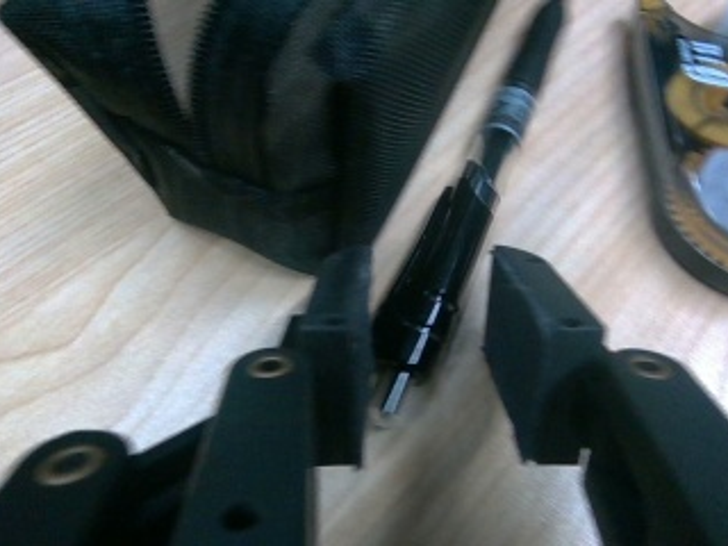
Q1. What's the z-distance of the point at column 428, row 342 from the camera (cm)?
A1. 9.3 cm

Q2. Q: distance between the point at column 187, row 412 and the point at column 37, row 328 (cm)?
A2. 4.6 cm

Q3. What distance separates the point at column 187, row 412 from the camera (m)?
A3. 0.108 m

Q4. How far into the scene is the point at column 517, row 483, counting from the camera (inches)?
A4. 3.8 in

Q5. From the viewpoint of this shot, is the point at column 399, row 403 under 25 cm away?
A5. Yes

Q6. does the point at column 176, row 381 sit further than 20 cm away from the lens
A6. No

